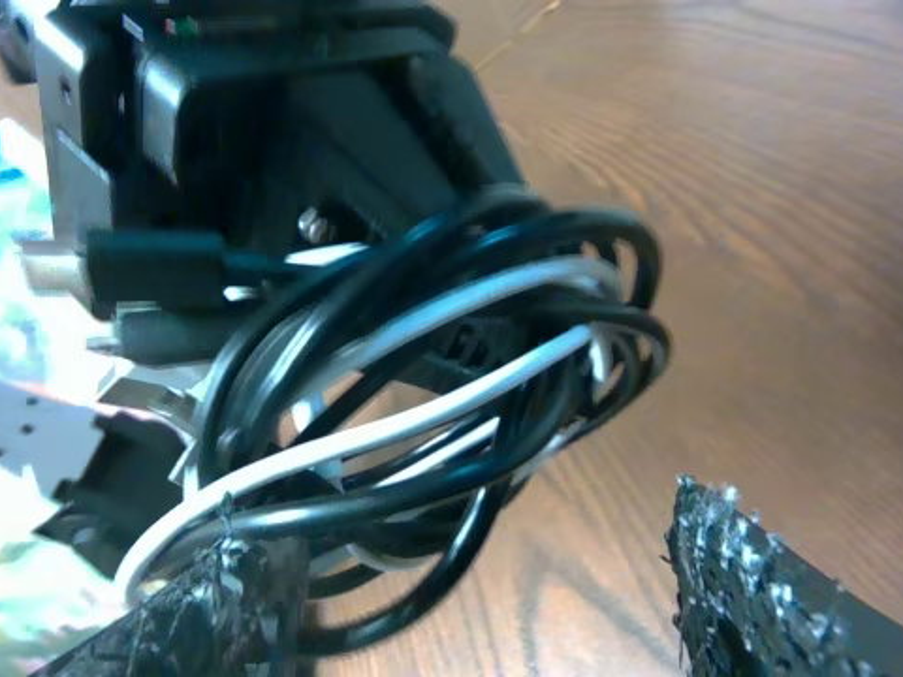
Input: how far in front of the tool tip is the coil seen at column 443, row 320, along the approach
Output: Approx. 0.9 in.
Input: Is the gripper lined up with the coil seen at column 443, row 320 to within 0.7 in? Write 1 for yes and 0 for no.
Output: 0
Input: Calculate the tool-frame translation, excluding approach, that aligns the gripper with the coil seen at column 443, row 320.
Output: 0.2 in to the left, 1.2 in up.
